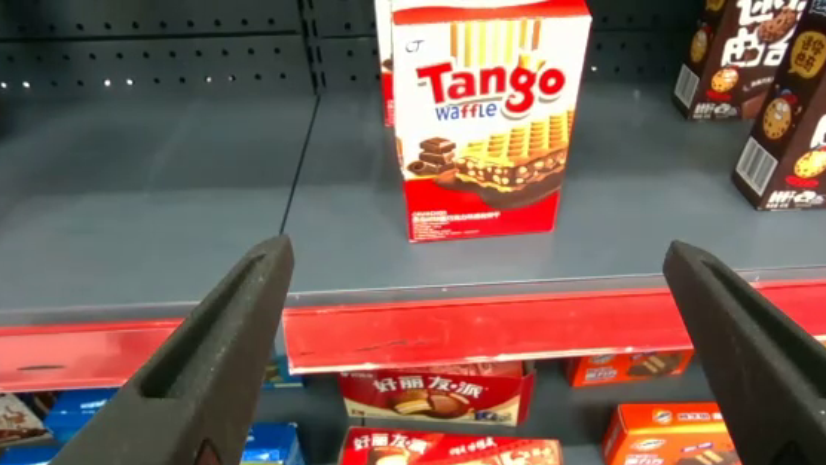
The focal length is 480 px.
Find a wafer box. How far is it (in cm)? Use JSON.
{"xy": [488, 54], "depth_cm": 23.9}
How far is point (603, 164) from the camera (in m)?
0.377
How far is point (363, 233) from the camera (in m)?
0.319
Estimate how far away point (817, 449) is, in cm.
7.1
